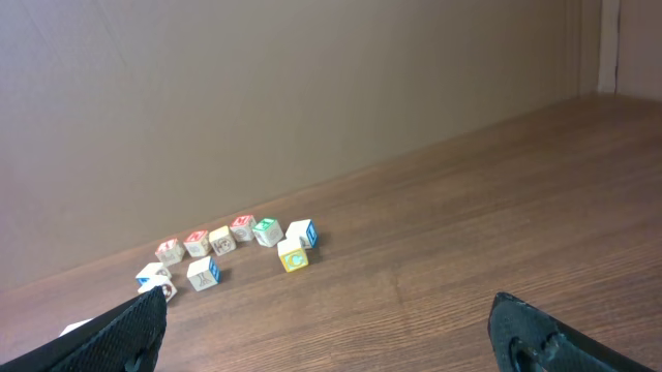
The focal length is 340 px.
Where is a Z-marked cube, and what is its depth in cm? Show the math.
Pixel: (203, 274)
Opposite edges: (190, 279), (217, 268)
Span in pixels = sqrt((217 - 190)**2 + (279 - 268)**2) = 29 px
Physical span ~ 3.7 cm
Distance from the camera = focal length * physical span / span in pixels = 340 * 3.7 / 29 = 43.4 cm
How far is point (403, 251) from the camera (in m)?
0.39
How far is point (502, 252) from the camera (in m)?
0.34
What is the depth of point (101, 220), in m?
0.63
